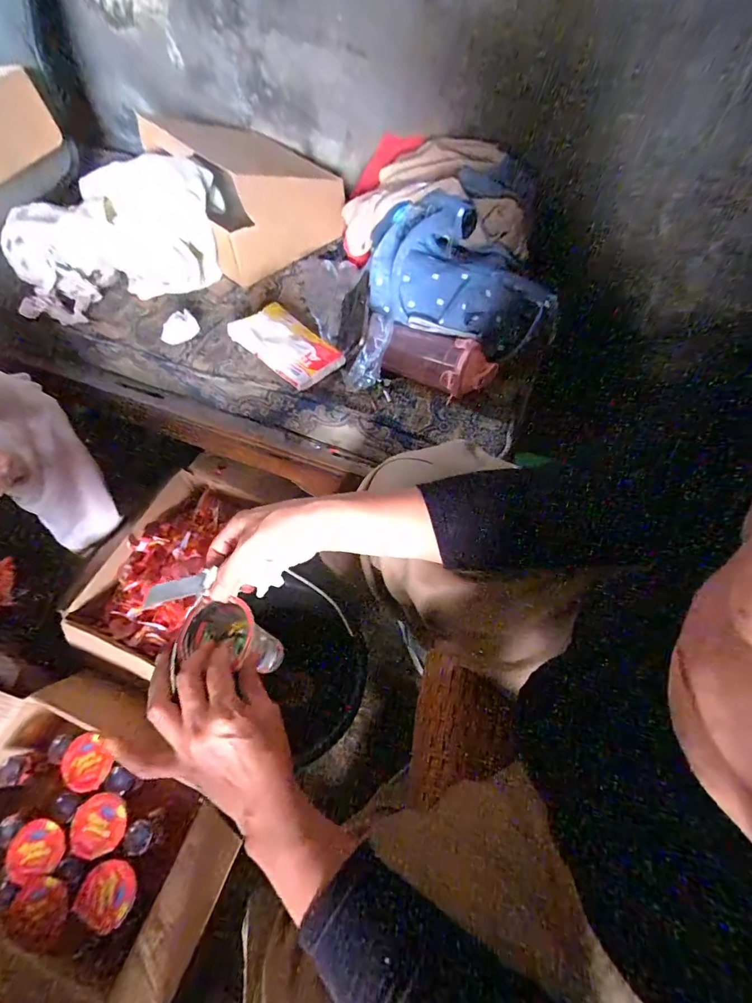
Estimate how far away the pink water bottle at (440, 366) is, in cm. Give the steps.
Edges: (388, 342), (494, 378)
True size ≈ 17.6 cm
Apparent size = √((494 − 388)² + (378 − 342)²) = 112 px
Focal length ≈ 430 px
Distance = focal length × true size / apparent size = 430 × 17.6 / 112 = 67.6 cm
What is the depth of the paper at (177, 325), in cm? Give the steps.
Edges: (162, 327), (199, 327)
True size ≈ 6.3 cm
Apparent size = 199 − 162 = 37 px
Distance = focal length × true size / apparent size = 430 × 6.3 / 37 = 73.2 cm
